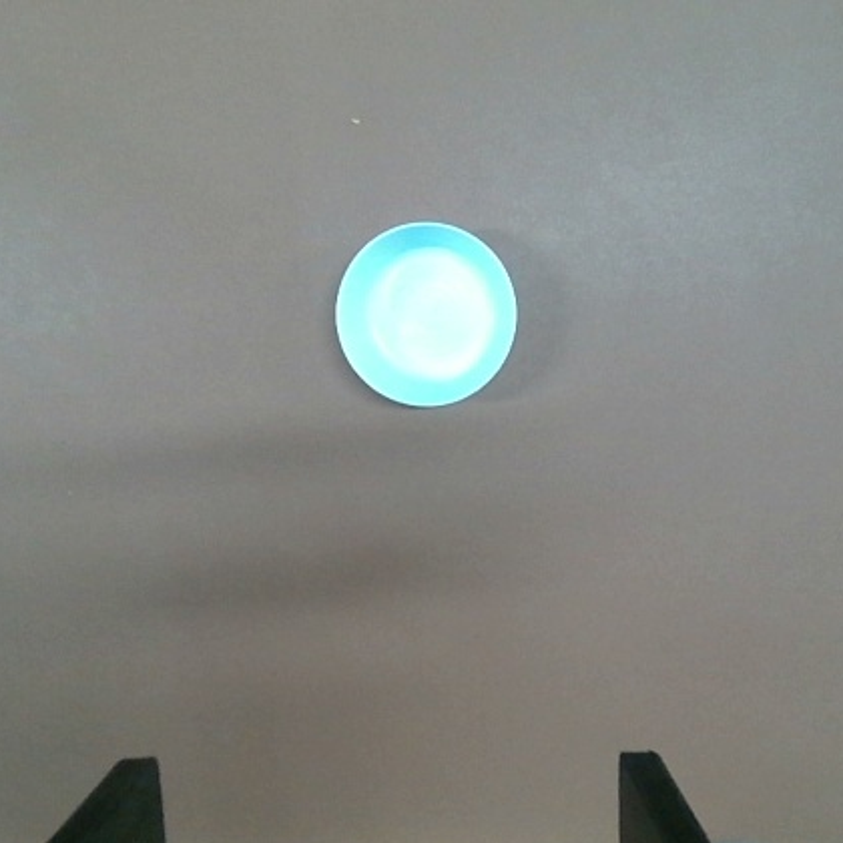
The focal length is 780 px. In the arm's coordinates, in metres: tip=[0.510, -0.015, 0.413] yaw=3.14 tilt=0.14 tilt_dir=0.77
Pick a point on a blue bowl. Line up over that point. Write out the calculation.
Blue bowl: at (426, 316)
Where the gripper would land: (478, 446)
Gap right in the image ≈ -0.036 m
Gap up in the image ≈ 0.094 m
Image right, in the arm's axes = (cos(yaw), sin(yaw)) = (cos(3.14), sin(3.14)) = (-1.000, 0.002)
Image up, in the arm's axes = (-sin(yaw), cos(yaw)) = (-0.002, -1.000)
Move = gap right × image right + gap up × image up = -0.036 × (-1.000, 0.002) + 0.094 × (-0.002, -1.000) = (0.036, -0.094) m
New position = tip + move = (0.510, -0.015) + (0.036, -0.094) = (0.546, -0.109) m
Length of the move = √(0.036² + (-0.094)²) = 0.101 m
Lined up already (within 0.02 m)? 0.101 ≥ 0.02, so no
